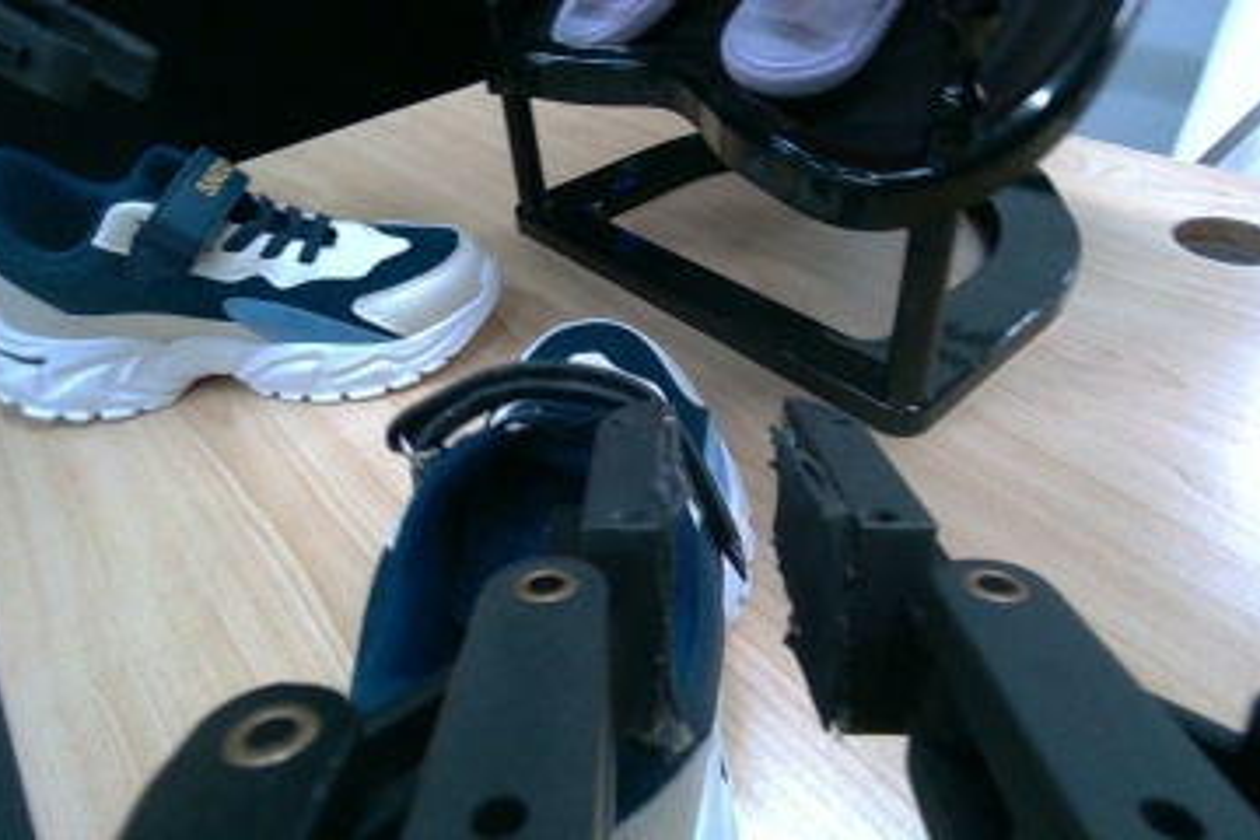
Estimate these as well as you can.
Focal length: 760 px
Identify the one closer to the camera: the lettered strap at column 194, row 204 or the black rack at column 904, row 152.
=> the black rack
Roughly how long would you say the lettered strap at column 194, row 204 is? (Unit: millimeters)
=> around 57mm
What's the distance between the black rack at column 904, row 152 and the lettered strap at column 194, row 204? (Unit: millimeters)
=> around 259mm
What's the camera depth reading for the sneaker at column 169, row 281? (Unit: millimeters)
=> around 297mm
